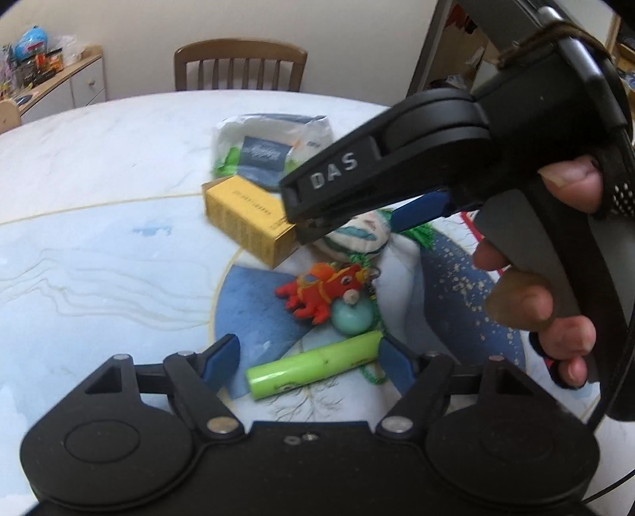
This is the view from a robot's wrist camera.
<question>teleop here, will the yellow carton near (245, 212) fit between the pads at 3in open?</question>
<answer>yes</answer>
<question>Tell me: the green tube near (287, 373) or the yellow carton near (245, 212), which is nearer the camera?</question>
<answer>green tube</answer>
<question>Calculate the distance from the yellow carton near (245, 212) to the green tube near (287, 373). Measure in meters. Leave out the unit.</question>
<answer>0.107</answer>
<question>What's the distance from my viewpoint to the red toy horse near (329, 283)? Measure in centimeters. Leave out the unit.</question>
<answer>17.1</answer>
